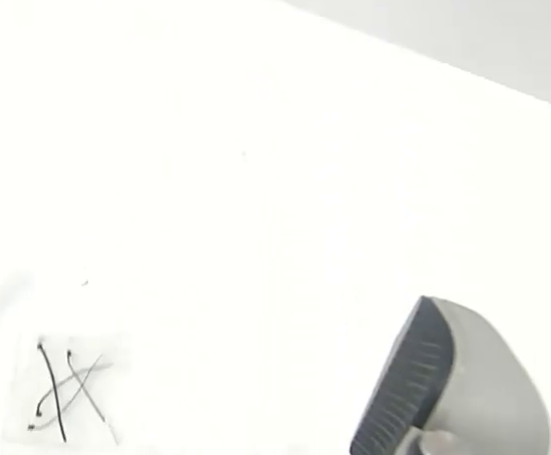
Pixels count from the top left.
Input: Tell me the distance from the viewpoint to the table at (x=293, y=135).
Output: Around 18.8in.
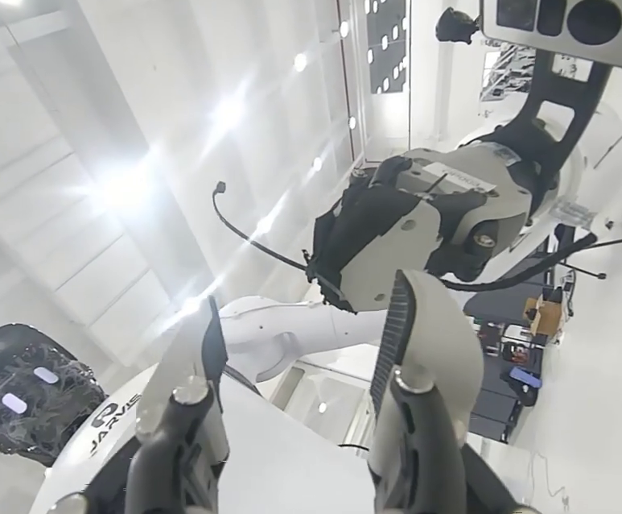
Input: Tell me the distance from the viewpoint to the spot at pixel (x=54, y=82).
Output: Around 148.7in.
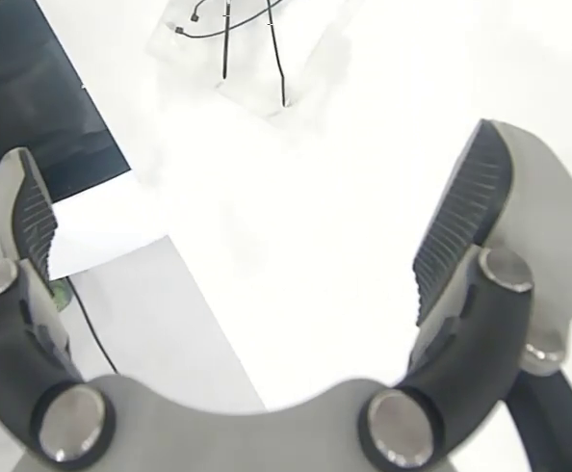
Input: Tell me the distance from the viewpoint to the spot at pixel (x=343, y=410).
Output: Around 2.7in.
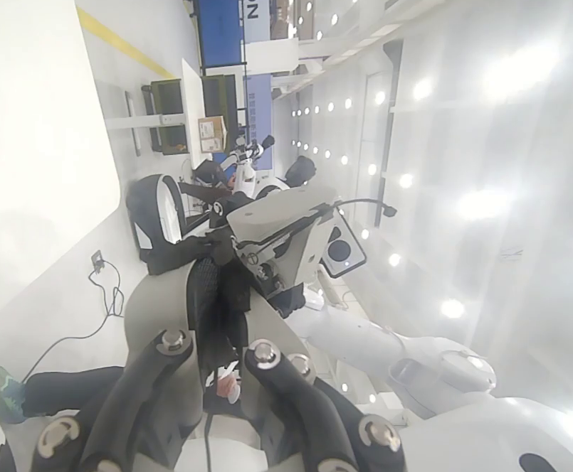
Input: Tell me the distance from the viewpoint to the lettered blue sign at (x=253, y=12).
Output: Around 216.2in.
